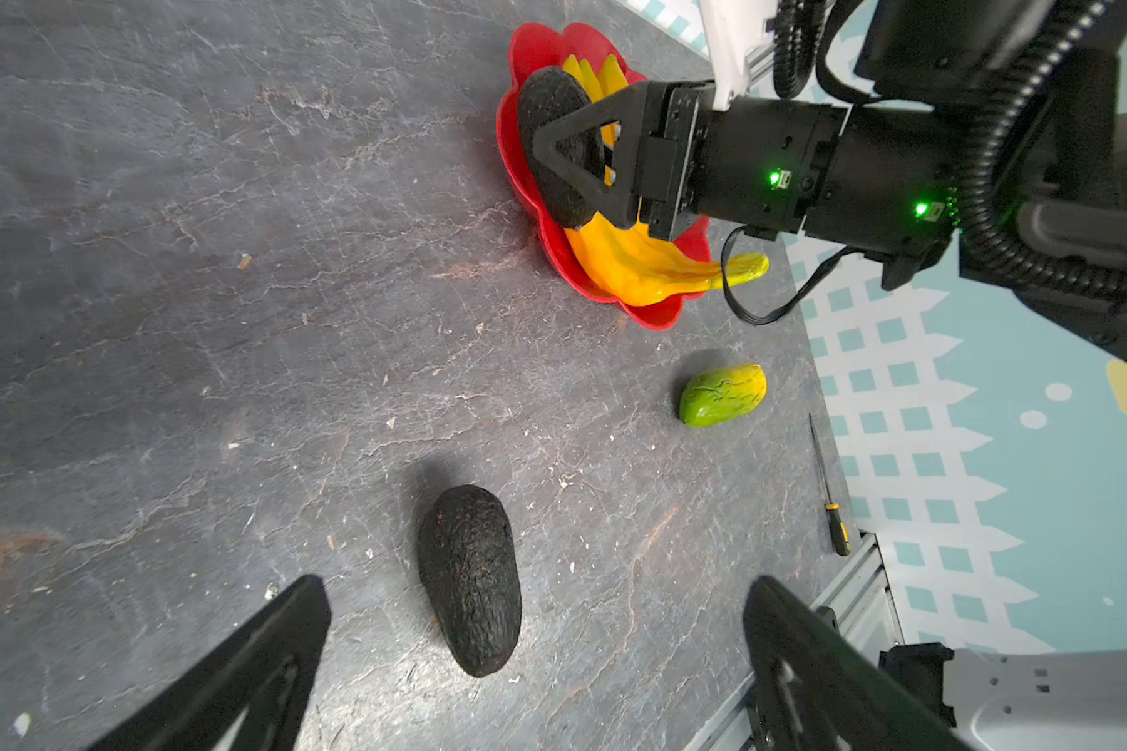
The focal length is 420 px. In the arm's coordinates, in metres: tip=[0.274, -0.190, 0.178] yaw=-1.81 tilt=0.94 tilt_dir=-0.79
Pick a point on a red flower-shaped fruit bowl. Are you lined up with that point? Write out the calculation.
Red flower-shaped fruit bowl: pixel (540, 48)
Spot straight below the gripper: (343, 545)
Offset right in the picture: about 0.093 m
Offset up in the picture: about 0.337 m
Picture right, in the arm's axes = (cos(yaw), sin(yaw)) = (cos(-1.81), sin(-1.81)) = (-0.237, -0.972)
Picture up, in the arm's axes = (-sin(yaw), cos(yaw)) = (0.972, -0.237)
Move = offset right * picture right + offset up * picture up = 0.093 * (-0.237, -0.972) + 0.337 * (0.972, -0.237) = (0.306, -0.170) m
Target = tip + move = (0.274, -0.190) + (0.306, -0.170) = (0.580, -0.360) m
Length of the move = sqrt(0.306^2 + (-0.170)^2) = 0.350 m
Lined up (within 0.02 m)? 0.350 >= 0.02, so no
